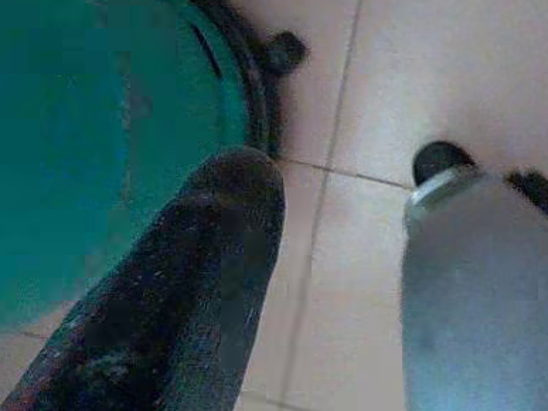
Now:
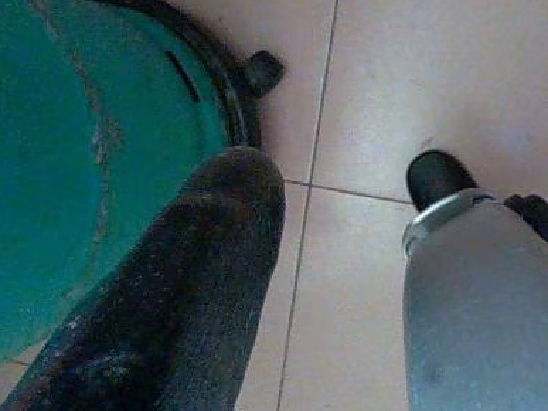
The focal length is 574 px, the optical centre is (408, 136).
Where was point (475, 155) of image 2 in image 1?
[491, 146]
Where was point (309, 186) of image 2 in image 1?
[326, 170]
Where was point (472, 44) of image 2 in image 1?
[495, 35]
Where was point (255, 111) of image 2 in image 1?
[276, 90]
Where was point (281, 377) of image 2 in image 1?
[286, 359]
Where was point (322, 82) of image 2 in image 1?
[342, 66]
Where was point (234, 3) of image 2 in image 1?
out of view
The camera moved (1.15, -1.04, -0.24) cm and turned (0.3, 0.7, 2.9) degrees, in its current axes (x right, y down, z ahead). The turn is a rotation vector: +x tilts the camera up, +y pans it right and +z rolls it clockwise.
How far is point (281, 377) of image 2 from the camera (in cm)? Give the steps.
In image 1: (286, 359)
Lens distortion: small
Corrected for the turn = (286, 359) rotated by (-0.3, -0.7, -2.9) degrees = (290, 369)
Shift in x = 290 - 281 = 9 px, too small to triangulate
Depth: about 68.0 cm
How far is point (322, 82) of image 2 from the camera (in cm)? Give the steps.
In image 1: (342, 66)
Lens distortion: small
Corrected for the turn = (342, 66) rotated by (-0.3, -0.7, -2.9) degrees = (332, 73)
Shift in x = 332 - 322 = 10 px
Pixels from centre = 332 - 408 = -76 px
Depth = (focal length * move right - pixels from centre * move ahead) / shift = (574 * 1.15 - (-76) * (-0.24)) / 10 = (660.1 - 18.24) / 10 = 641.86 / 10 = 64.2 cm
